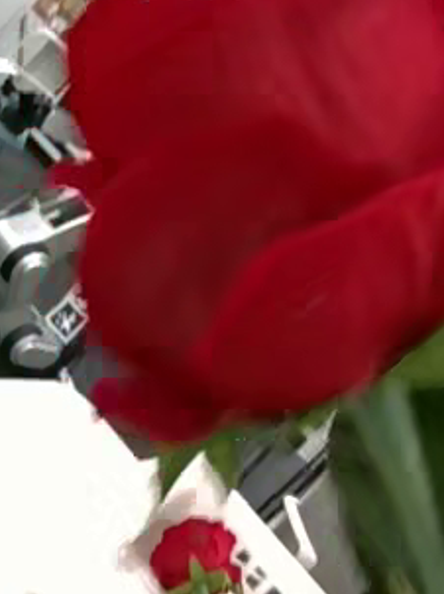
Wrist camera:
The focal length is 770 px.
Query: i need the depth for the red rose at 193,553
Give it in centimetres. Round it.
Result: Approx. 74 centimetres.
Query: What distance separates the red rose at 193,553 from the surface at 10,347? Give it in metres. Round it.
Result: Approx. 1.63 metres.
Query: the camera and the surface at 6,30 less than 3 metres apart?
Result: Nope.
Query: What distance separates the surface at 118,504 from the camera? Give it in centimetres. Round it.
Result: Approx. 83 centimetres.
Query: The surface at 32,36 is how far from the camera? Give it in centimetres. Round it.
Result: Approx. 603 centimetres.
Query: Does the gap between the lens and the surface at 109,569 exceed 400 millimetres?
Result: Yep.
